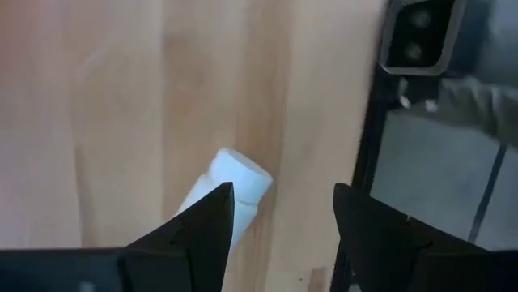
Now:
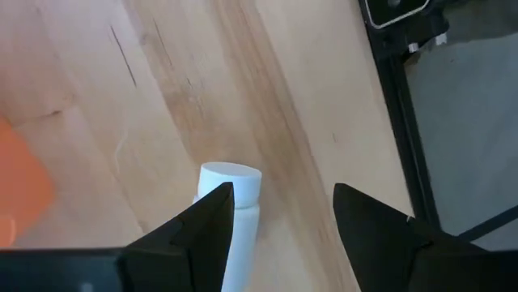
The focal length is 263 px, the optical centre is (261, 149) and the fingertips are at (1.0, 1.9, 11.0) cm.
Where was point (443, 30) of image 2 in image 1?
[434, 96]
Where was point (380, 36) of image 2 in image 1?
[382, 80]
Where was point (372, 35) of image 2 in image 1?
[378, 75]
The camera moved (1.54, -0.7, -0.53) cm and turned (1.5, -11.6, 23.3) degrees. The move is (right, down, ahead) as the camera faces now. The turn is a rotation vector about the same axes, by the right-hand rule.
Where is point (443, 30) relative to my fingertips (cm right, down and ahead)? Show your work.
Same point in image 1: (434, 96)
Lens distortion: small
With the camera's turn undone = (434, 96) rotated by (-1.5, 11.6, -23.3) degrees = (477, 9)
Disparity in x = 477 - 443 = 34 px
Pixels from centre = 477 - 261 = 216 px
Depth = (focal length · move right - pixels from centre · move ahead) / disparity = (263 · 1.54 - 216 · (-0.53)) / 34 = (405.02 - (-114.48)) / 34 = 519.5 / 34 = 15.3 cm
Right of the camera = (x - centre x) · depth / focal length = (443 - 261) · 15.3 / 263 = 10.6 cm
Down from the camera = (y - centre y) · depth / focal length = (30 - 149) · 15.3 / 263 = -6.9 cm
From the fingertips = (right, down, depth) - fingertips = (10.6, -6.9, 15.3) - (1.0, 1.9, 11.0) = (9.6, -8.8, 4.3) cm
Would the fingertips close on that exact spot? no
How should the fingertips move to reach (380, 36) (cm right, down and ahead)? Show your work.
Same point in image 1: (382, 80)
Lens distortion: small
With the camera's turn undone = (382, 80) rotated by (-1.5, 11.6, -23.3) degrees = (409, 22)
Disparity in x = 409 - 380 = 29 px
Pixels from centre = 409 - 261 = 148 px
Depth = (focal length · move right - pixels from centre · move ahead) / disparity = (263 · 1.54 - 148 · (-0.53)) / 29 = (405.02 - (-78.44)) / 29 = 483.46 / 29 = 16.7 cm
Right of the camera = (x - centre x) · depth / focal length = (380 - 261) · 16.7 / 263 = 7.6 cm
Down from the camera = (y - centre y) · depth / focal length = (36 - 149) · 16.7 / 263 = -7.2 cm
From the fingertips = (right, down, depth) - fingertips = (7.6, -7.2, 16.7) - (1.0, 1.9, 11.0) = (6.6, -9.1, 5.7) cm
Would the fingertips close on that exact spot? no
